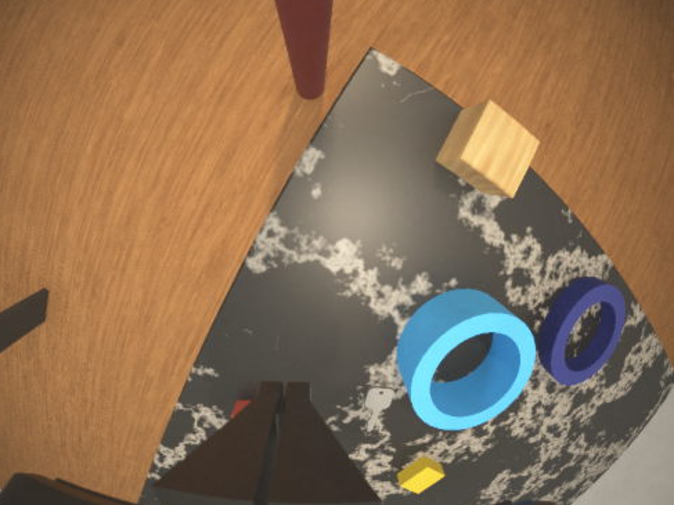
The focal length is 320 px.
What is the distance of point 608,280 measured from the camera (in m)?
0.253

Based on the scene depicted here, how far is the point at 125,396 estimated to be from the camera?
116.5 cm

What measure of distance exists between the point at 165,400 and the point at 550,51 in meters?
2.191

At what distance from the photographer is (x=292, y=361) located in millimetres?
249

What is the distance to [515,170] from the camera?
17.9 centimetres

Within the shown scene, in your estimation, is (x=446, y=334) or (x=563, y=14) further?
(x=563, y=14)

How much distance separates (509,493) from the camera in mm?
328

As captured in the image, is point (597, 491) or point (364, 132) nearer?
point (364, 132)

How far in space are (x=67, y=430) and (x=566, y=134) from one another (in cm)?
293.8

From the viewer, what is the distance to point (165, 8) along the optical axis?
0.817 metres

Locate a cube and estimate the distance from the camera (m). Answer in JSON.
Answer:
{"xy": [489, 150], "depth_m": 0.175}

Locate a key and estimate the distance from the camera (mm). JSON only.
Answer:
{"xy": [377, 401], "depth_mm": 260}

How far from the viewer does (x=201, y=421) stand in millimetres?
261

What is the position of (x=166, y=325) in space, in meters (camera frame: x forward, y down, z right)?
(1.094, 0.273, -0.651)

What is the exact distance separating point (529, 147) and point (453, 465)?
0.331 m

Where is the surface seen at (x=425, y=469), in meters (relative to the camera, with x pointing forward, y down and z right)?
(0.270, 0.219, 0.096)

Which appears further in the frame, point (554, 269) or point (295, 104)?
point (295, 104)

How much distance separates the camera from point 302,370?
9.91 inches

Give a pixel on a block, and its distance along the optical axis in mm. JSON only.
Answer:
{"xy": [420, 475], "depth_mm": 272}

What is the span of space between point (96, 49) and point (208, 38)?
1.583 ft
